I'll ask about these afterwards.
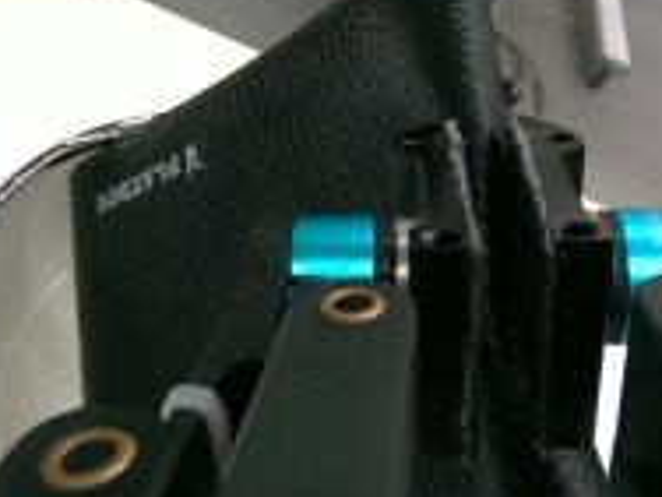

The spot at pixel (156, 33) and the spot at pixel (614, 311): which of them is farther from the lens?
spot at pixel (156, 33)
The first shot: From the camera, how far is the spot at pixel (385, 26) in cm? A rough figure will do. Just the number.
13
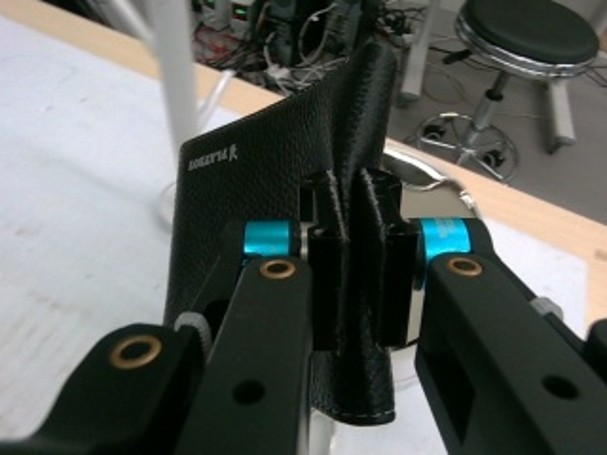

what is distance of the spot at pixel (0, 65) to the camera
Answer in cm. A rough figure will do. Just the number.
43
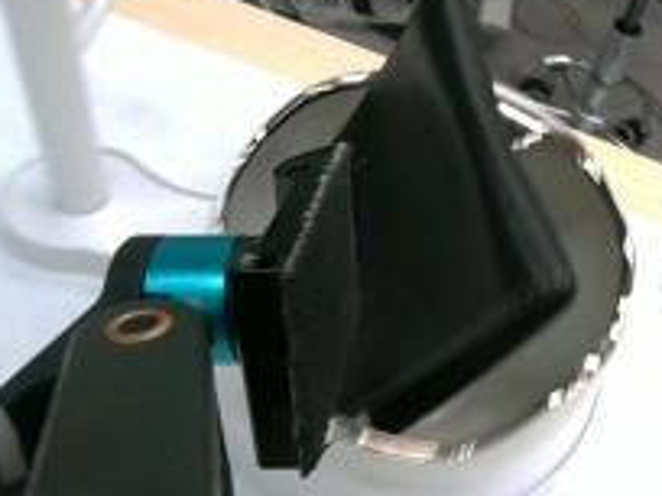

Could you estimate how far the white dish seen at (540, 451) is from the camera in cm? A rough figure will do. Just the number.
25
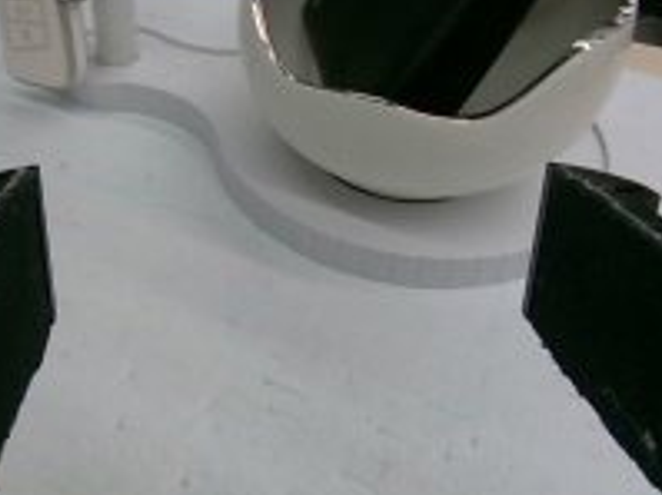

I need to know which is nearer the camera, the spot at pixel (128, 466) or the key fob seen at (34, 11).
spot at pixel (128, 466)
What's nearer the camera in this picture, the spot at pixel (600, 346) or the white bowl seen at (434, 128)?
spot at pixel (600, 346)
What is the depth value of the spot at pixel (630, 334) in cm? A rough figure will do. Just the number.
10
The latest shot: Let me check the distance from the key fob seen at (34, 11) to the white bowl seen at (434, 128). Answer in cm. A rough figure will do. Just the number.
18
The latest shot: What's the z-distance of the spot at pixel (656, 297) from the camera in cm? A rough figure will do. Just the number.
9
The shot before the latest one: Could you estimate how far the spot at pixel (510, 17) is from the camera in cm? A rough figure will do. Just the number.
162
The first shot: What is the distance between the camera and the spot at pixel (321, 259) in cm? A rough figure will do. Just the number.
9
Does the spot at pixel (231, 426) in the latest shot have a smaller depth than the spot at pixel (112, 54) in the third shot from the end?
Yes
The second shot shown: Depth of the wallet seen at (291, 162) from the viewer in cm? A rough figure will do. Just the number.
13
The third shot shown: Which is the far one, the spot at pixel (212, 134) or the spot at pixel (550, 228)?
spot at pixel (212, 134)
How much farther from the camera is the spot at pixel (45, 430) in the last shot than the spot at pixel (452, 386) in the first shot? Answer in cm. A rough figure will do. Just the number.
11
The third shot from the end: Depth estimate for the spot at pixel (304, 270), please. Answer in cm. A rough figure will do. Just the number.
8
